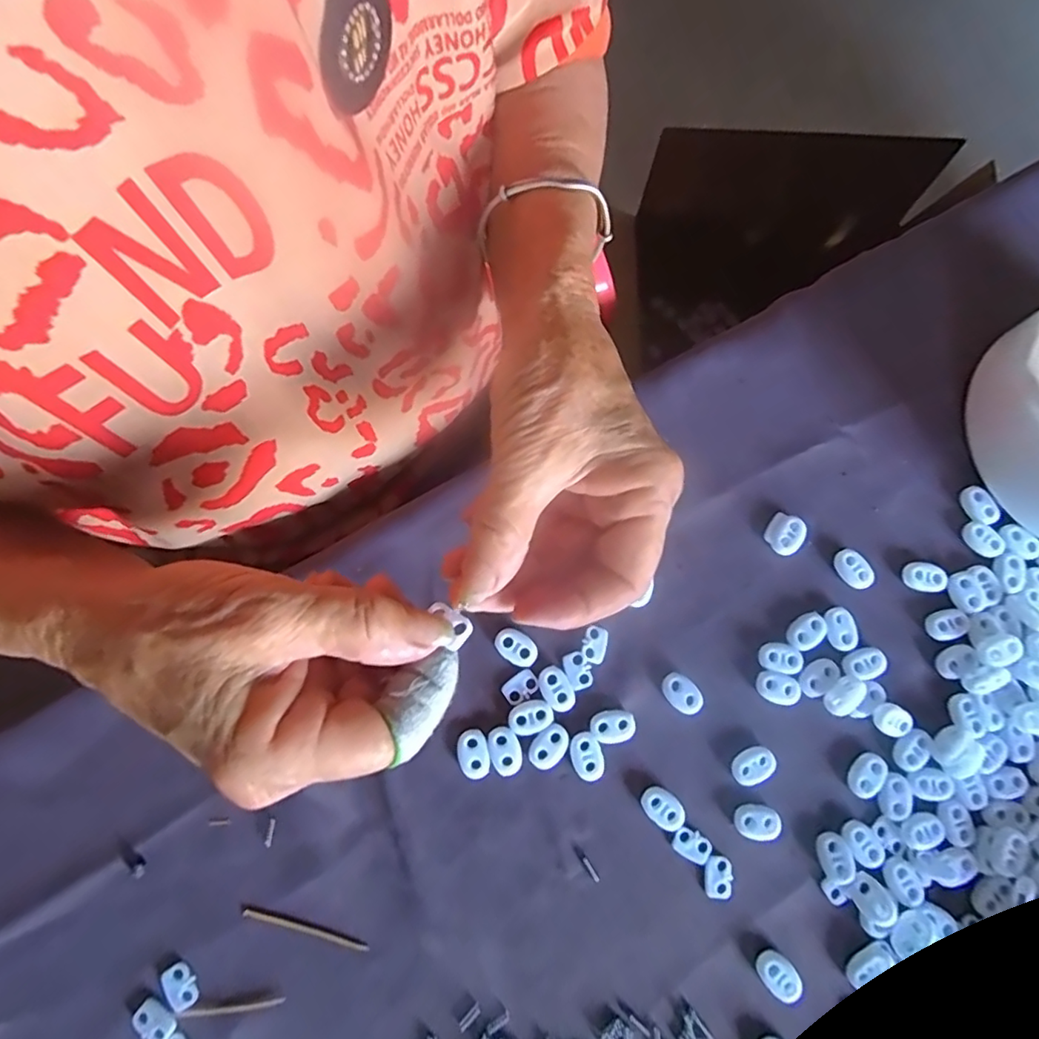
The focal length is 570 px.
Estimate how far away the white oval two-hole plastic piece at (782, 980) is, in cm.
26.9
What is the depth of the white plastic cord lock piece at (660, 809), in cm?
28.3
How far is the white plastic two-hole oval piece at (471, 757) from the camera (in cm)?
28.3
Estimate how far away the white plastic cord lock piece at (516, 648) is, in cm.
29.6
